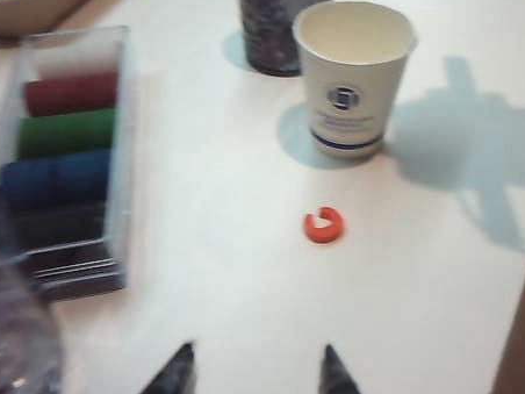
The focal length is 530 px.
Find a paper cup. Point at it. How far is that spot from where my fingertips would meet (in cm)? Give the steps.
Where the fingertips would meet: at (256, 366), depth ≈ 9.5 cm
Paper cup: at (357, 45), depth ≈ 35.6 cm
Forward = object depth − fingertip depth = 35.6 − 9.5 = 26.1 cm
Right of the fingertips ≈ 4.2 cm
Down from the fingertips ≈ -11.2 cm
Distance = √(forward² + right² + down²) = √(26.1² + 4.2² + (-11.2)²) = 28.7 cm
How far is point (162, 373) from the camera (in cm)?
8.5
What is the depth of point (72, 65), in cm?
37.6
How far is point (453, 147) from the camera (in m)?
0.37
